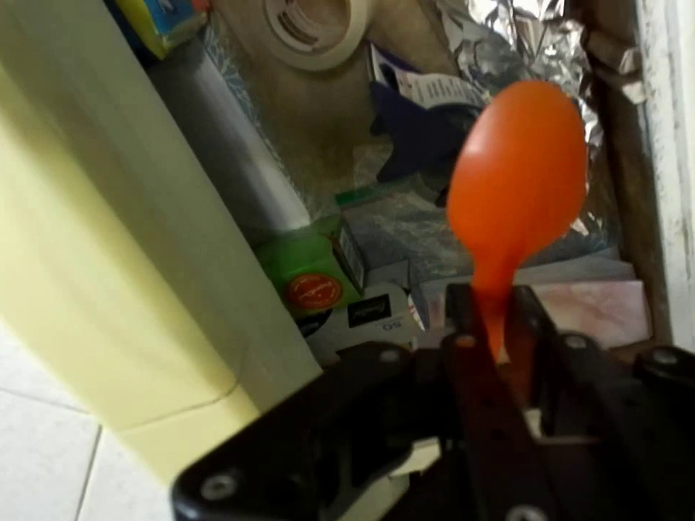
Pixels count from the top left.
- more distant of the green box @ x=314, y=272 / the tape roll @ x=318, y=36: The green box
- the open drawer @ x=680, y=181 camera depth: 10.1 inches
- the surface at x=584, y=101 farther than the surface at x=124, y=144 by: 4.1 inches
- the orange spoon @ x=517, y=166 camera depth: 5.6 inches
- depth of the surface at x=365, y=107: 13.1 inches
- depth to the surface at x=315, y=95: 13.1 inches
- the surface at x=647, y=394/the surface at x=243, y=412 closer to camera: The surface at x=647, y=394
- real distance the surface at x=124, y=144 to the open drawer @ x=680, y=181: 9.9 inches
